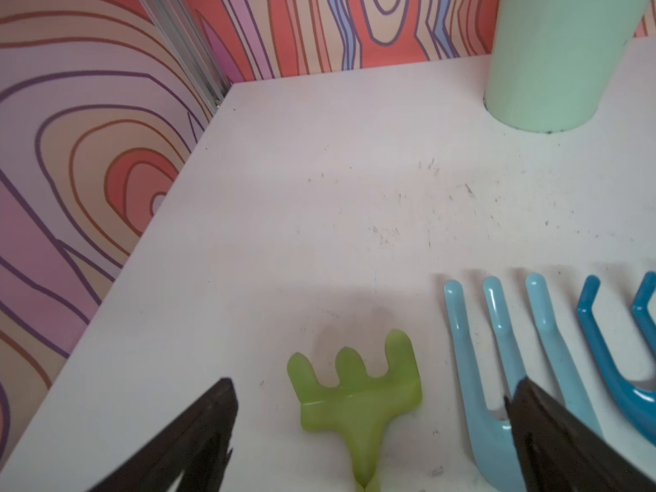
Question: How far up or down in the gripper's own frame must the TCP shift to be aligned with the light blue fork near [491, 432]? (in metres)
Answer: 0.065m down

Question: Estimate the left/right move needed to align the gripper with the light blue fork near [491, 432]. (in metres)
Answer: 0.062m right

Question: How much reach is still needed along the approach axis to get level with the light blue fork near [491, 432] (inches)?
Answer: 1.0in

